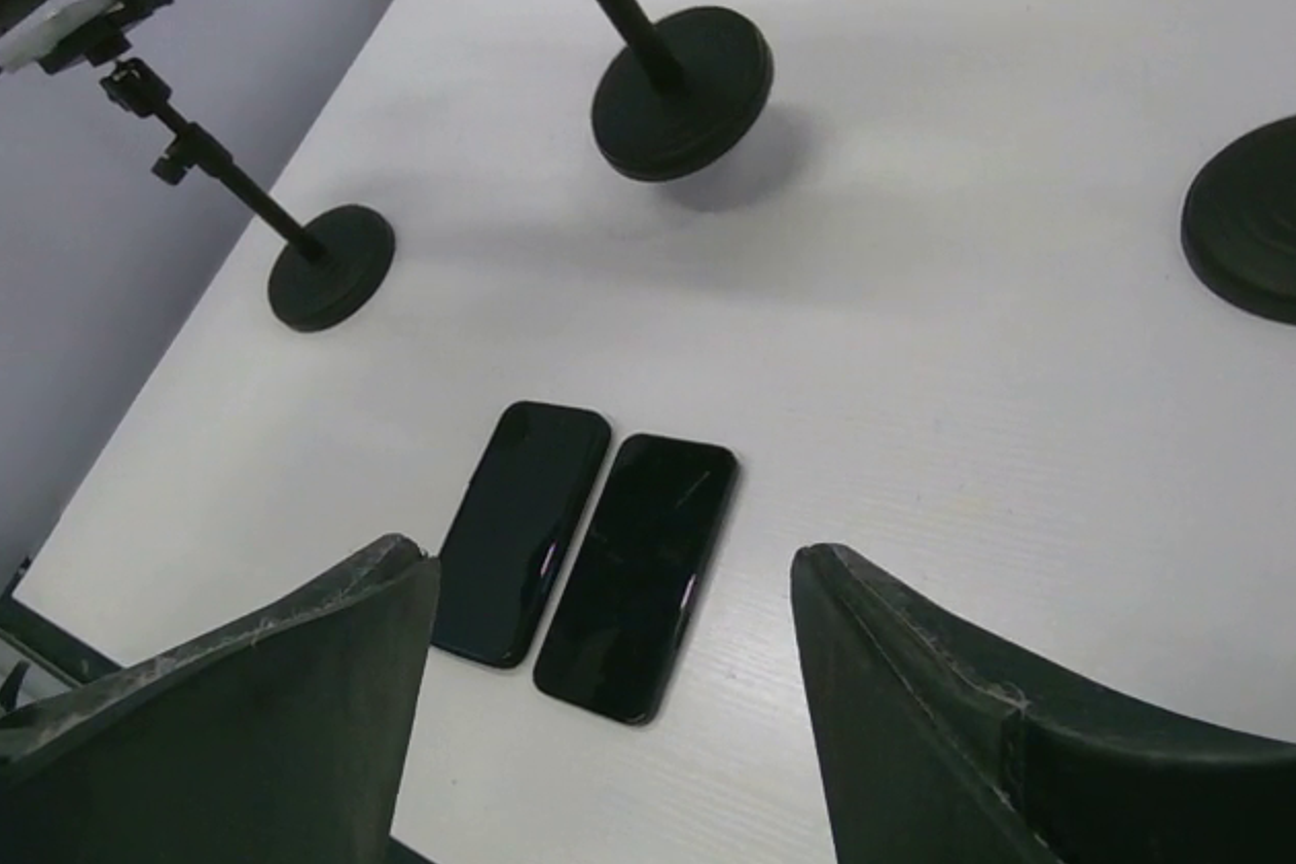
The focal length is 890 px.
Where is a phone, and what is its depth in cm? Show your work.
Pixel: (603, 665)
Opposite edges: (588, 708), (688, 442)
Apparent span = √((688 − 588)² + (708 − 442)²) = 284 px
Physical span ≈ 14.6 cm
Depth = focal length × physical span ÷ apparent span = 890 × 14.6 ÷ 284 = 45.8 cm
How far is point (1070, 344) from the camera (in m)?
0.421
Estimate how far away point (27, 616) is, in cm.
66.6
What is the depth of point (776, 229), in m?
0.529
